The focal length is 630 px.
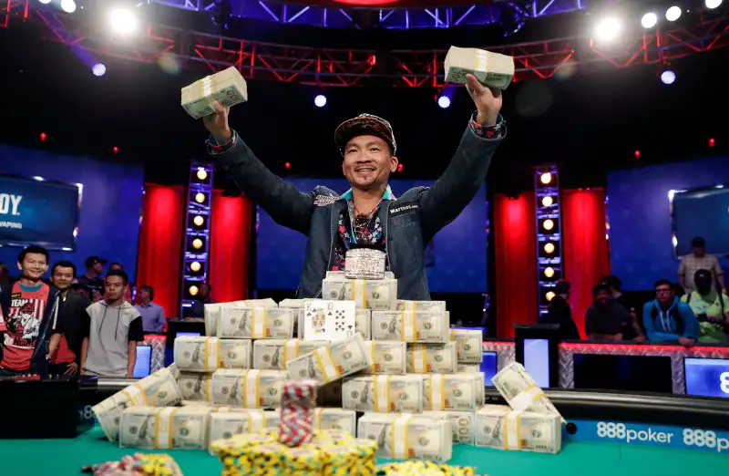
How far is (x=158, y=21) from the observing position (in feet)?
32.4

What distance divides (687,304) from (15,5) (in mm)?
8531

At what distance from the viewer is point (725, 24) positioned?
7.98 meters

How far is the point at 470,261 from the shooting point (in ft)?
36.6

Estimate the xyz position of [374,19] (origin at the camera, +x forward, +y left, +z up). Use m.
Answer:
(10.41, -0.16, 3.58)

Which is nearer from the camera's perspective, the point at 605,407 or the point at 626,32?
the point at 605,407

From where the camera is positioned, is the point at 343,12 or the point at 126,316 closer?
the point at 126,316

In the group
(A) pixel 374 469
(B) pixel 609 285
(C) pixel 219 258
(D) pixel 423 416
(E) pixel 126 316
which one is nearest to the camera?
(A) pixel 374 469

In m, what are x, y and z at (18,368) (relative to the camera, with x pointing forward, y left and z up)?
(4.19, 2.28, -0.86)

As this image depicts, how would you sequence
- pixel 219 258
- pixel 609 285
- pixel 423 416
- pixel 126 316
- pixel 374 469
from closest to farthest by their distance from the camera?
pixel 374 469
pixel 423 416
pixel 126 316
pixel 609 285
pixel 219 258

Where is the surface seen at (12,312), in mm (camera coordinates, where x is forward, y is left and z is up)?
(4250, 2358, -497)

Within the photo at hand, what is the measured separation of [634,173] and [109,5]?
8.26m

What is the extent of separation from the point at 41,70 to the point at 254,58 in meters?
3.02

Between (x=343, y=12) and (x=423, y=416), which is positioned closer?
(x=423, y=416)

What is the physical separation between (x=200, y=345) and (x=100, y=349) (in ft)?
9.66

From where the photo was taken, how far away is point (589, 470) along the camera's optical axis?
1911 millimetres

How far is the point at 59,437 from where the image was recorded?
228 cm

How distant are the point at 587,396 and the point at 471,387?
461 millimetres

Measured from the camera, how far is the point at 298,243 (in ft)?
37.1

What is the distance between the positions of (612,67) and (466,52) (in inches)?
301

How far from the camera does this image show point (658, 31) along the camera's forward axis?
27.2 feet

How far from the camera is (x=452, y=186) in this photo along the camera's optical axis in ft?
8.61

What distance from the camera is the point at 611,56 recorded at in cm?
871
